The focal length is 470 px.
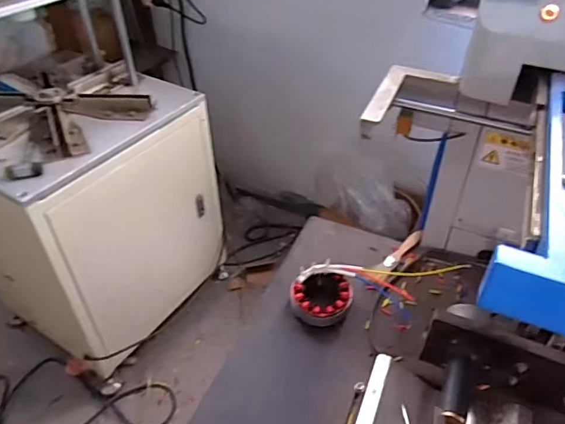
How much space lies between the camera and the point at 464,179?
684 millimetres

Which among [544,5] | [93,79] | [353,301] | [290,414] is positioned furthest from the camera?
[93,79]

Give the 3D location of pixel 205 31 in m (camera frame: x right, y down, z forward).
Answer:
(-0.285, -0.671, 1.736)

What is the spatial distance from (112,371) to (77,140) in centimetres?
72.2

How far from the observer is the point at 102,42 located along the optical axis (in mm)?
1504

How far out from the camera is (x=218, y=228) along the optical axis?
1.588 meters

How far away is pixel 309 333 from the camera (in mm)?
694

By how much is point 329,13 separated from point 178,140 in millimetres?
841

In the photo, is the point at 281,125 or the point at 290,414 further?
the point at 281,125

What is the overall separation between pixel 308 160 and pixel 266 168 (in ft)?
0.643

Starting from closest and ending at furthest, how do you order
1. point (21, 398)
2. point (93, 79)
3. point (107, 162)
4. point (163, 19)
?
point (107, 162), point (93, 79), point (21, 398), point (163, 19)

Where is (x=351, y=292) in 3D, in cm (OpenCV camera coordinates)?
(10.3, 11.8, 70.2)

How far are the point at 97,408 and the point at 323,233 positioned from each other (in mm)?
1023

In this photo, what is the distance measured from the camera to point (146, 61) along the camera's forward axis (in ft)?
5.514

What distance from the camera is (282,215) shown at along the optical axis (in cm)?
196.1

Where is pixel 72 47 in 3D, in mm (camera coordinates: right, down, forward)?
(-696, -547, 1582)

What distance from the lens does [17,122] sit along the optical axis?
47.31 inches

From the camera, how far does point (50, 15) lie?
1.471 m

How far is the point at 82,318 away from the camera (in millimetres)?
1277

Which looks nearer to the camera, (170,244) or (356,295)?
(356,295)

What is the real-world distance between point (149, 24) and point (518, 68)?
1.524 m

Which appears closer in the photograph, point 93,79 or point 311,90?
point 93,79

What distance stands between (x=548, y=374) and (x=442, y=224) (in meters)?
0.275
